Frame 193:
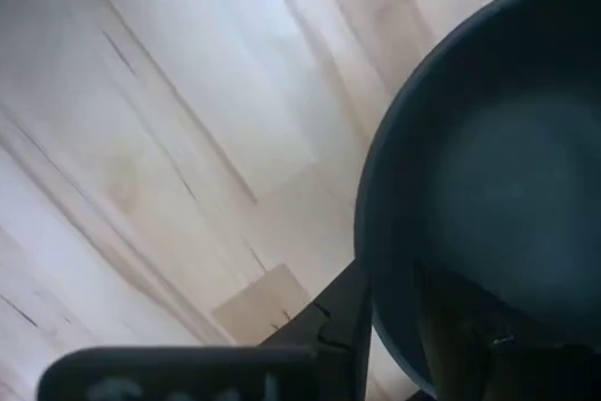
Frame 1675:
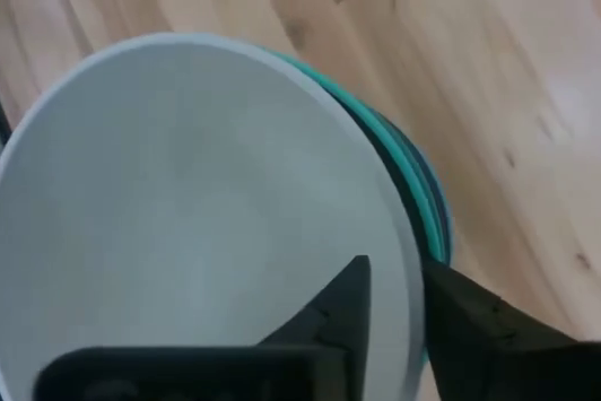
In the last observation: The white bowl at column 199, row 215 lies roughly 9.3 cm from the fingertips.
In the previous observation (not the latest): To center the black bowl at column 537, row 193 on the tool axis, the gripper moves 6.5 cm right and 0.6 cm up.
